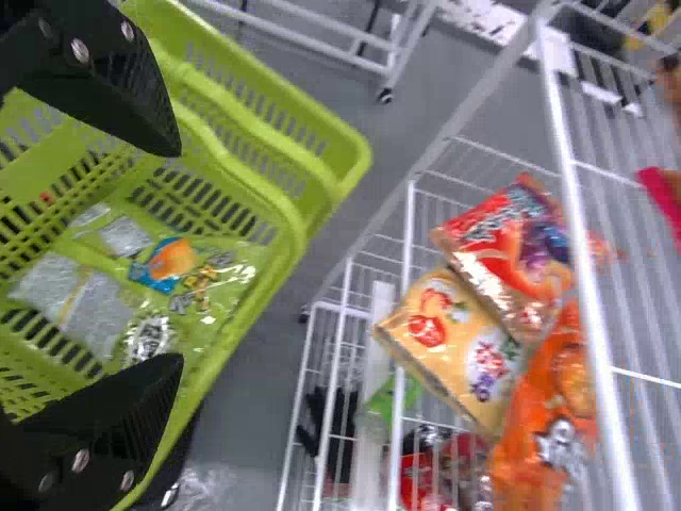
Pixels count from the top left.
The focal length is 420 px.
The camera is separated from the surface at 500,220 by 51.1 centimetres.
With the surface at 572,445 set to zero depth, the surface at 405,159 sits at 121.3 centimetres.
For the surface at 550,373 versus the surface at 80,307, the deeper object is the surface at 550,373.
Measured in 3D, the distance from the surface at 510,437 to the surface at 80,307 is 41.3 centimetres.
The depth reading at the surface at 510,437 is 40.2 centimetres.
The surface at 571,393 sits 42.2 centimetres from the camera.
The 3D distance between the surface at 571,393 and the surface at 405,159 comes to 129.9 centimetres.
